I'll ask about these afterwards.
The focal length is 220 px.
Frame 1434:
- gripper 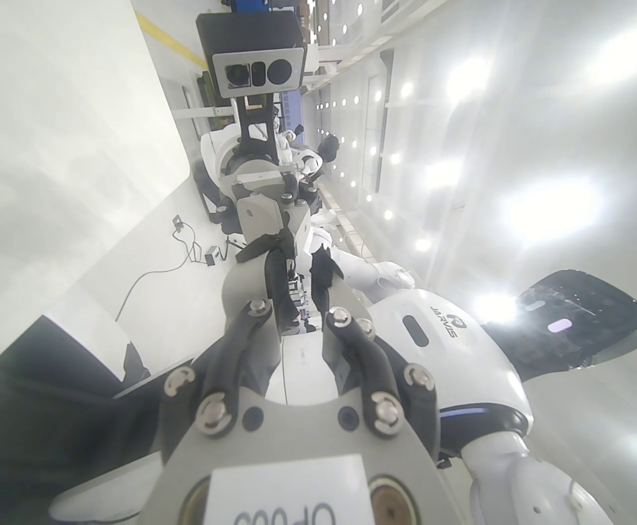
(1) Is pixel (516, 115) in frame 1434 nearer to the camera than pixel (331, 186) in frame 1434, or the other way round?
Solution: That's pixel (516, 115) in frame 1434.
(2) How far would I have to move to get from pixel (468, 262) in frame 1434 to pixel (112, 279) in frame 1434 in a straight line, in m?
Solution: I get 5.91 m.
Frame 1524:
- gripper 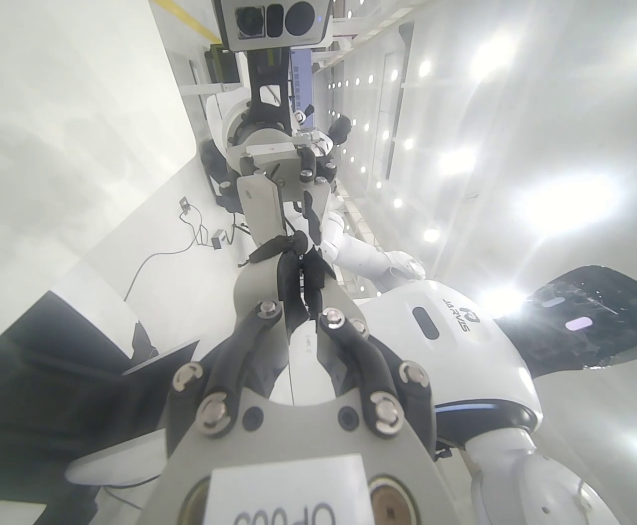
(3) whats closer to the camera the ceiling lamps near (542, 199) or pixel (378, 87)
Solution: Going with the ceiling lamps near (542, 199).
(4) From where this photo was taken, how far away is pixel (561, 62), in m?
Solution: It's 3.30 m away.
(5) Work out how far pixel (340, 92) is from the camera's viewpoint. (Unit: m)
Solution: About 7.01 m from the camera.
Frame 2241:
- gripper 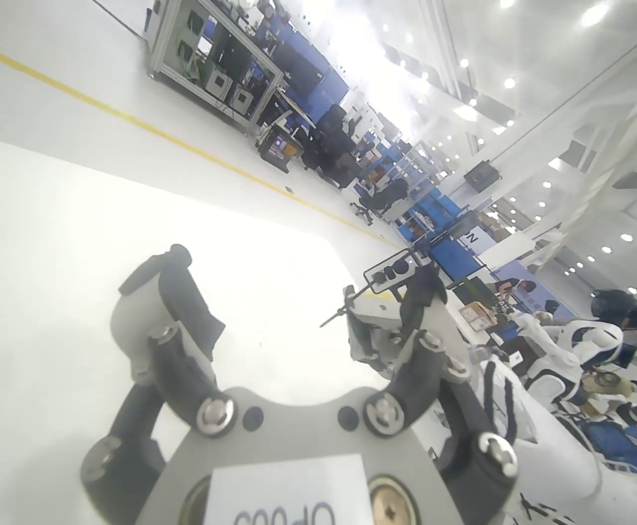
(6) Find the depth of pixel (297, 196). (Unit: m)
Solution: Roughly 3.10 m.
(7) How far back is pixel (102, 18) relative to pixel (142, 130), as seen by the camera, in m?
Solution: 0.79 m behind.
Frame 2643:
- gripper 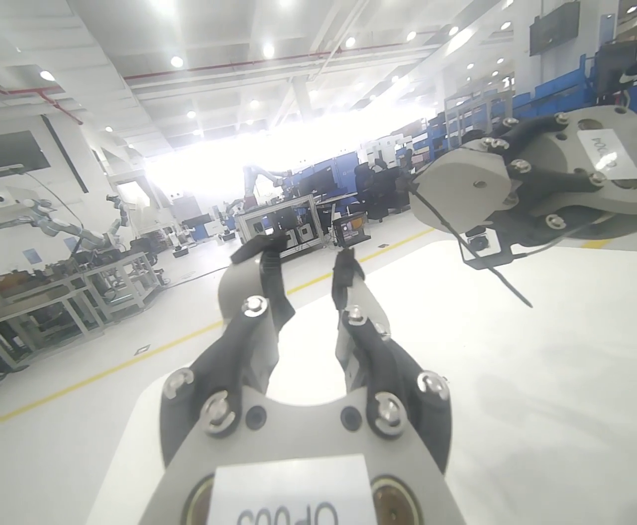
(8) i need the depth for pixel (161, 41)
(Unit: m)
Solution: Depth: 3.91 m.
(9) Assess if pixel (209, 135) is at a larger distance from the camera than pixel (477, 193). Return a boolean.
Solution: true
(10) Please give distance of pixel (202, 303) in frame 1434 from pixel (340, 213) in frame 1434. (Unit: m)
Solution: My estimate is 6.51 m.
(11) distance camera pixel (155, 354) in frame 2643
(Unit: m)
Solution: 2.07 m from the camera.
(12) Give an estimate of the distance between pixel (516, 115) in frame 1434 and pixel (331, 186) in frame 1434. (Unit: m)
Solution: My estimate is 5.26 m.
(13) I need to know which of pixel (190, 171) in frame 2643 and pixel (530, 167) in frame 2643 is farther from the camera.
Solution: Pixel (190, 171) in frame 2643, I'd say.
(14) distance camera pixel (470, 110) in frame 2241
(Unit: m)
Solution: It's roughly 6.18 m from the lens.
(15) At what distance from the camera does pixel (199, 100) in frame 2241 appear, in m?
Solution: 2.94 m from the camera.
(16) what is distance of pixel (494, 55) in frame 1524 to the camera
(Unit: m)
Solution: Close to 4.03 m.
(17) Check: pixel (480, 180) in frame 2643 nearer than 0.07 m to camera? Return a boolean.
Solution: false
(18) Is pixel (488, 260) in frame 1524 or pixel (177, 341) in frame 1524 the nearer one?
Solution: Pixel (177, 341) in frame 1524.
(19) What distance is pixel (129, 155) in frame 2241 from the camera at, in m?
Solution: 1.51 m.
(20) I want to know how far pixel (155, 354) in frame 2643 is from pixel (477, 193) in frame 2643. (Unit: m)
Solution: roughly 2.62 m
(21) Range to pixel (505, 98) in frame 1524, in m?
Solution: 3.99 m.
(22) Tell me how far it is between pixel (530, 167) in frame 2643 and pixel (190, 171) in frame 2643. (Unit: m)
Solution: approx 8.01 m
